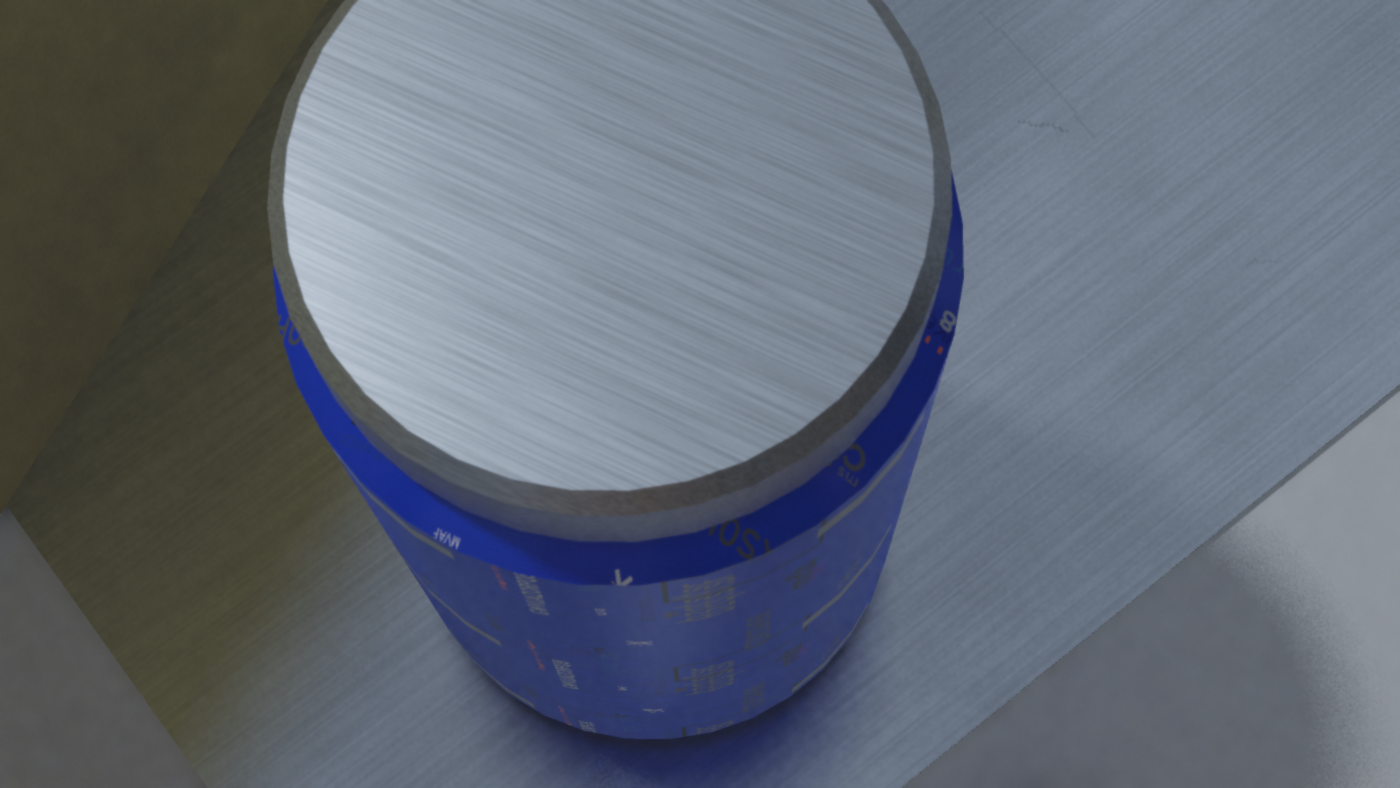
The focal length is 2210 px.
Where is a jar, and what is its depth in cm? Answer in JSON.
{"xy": [623, 327], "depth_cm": 21.5}
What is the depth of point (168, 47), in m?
0.33
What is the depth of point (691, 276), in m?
0.22
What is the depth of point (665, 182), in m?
0.22
